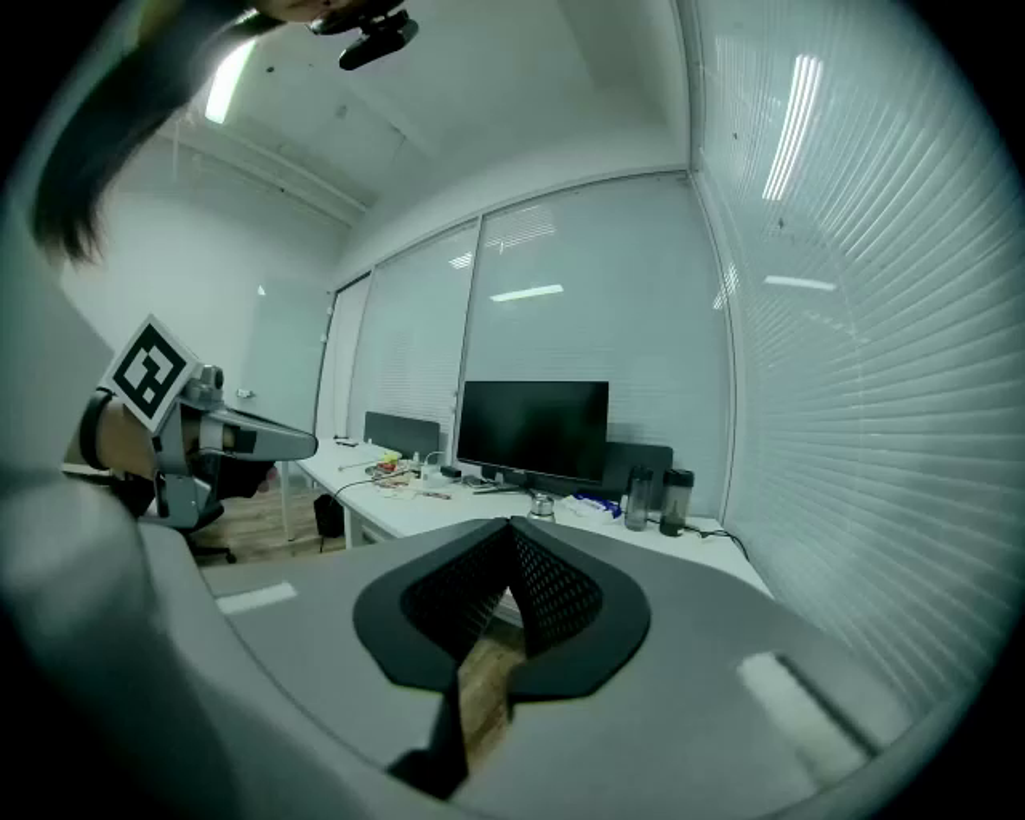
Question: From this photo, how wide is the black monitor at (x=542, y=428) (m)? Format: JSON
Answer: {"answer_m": 0.342}

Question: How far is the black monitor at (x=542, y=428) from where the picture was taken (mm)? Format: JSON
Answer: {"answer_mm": 886}

